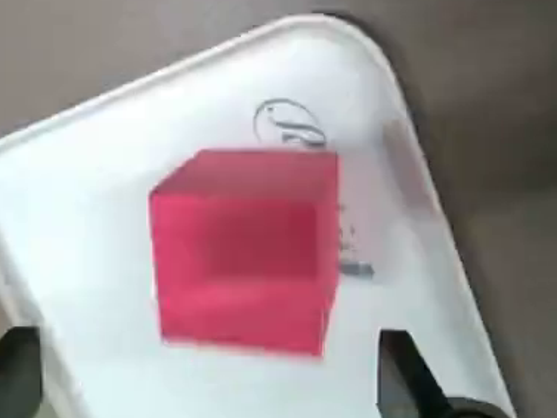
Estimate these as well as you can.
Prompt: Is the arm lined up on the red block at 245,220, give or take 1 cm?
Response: Nope

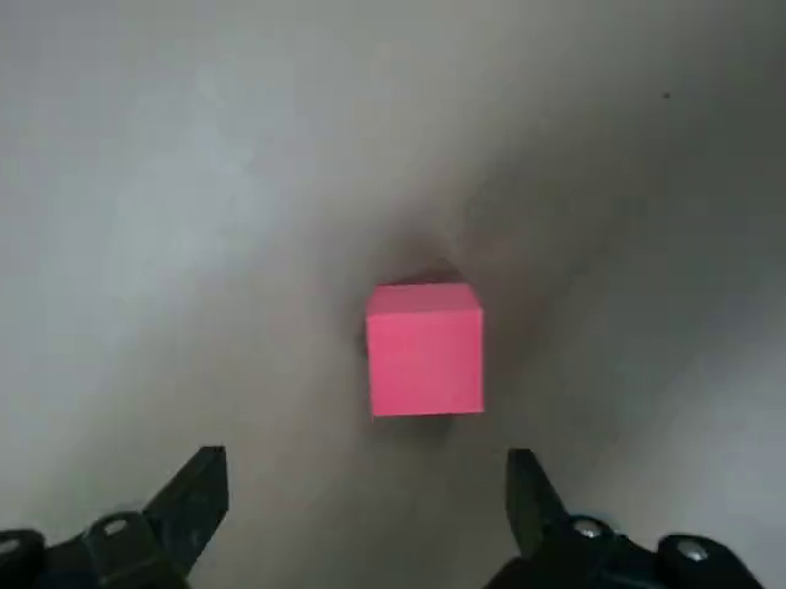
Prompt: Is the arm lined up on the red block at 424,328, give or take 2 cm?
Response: Nope

